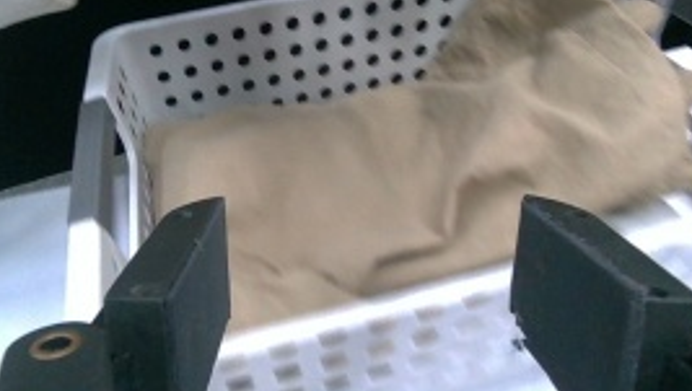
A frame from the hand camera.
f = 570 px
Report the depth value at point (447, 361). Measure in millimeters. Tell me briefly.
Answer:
Point (447, 361) sits 191 millimeters from the camera.
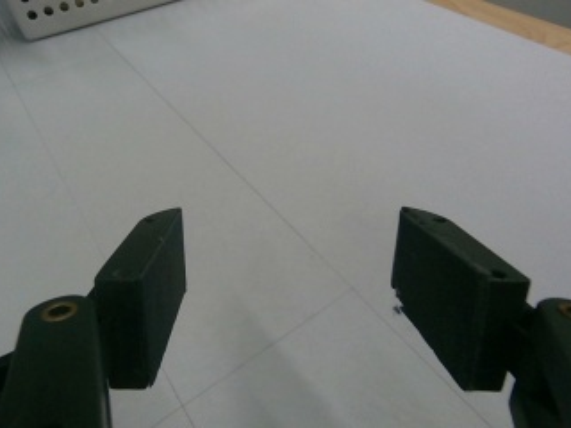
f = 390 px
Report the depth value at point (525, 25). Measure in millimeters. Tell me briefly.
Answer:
Point (525, 25) sits 402 millimeters from the camera.
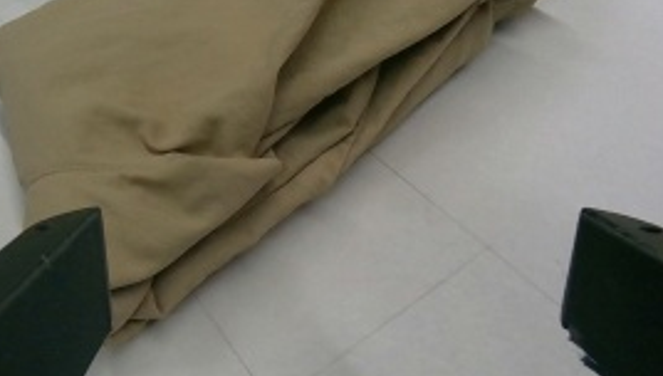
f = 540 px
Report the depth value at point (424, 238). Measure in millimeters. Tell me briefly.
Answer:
Point (424, 238) sits 202 millimeters from the camera.
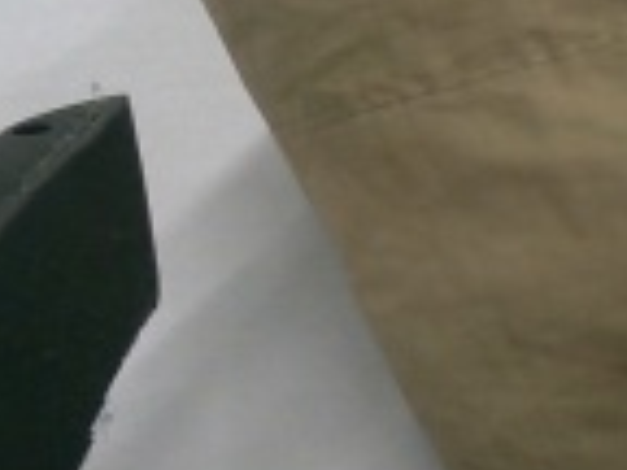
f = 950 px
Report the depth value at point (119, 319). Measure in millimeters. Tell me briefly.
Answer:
Point (119, 319) sits 99 millimeters from the camera.
